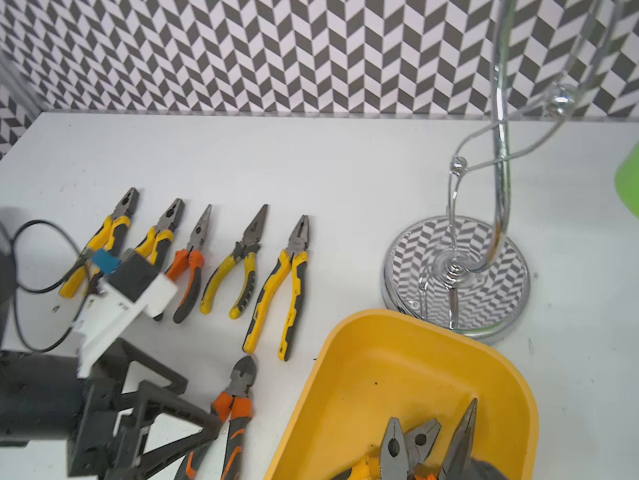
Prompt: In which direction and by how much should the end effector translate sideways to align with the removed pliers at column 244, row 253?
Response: Left by 0.042 metres.

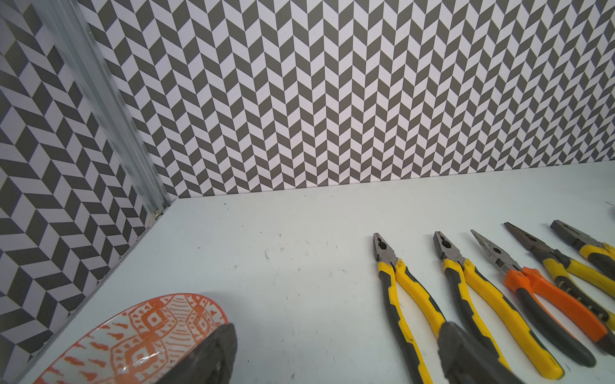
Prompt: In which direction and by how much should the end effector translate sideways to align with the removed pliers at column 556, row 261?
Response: Right by 0.283 metres.

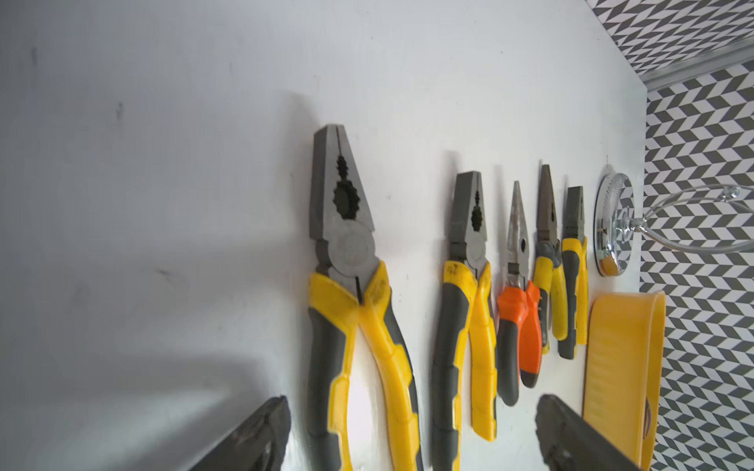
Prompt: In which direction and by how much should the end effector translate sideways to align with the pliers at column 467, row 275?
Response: Right by 0.040 metres.

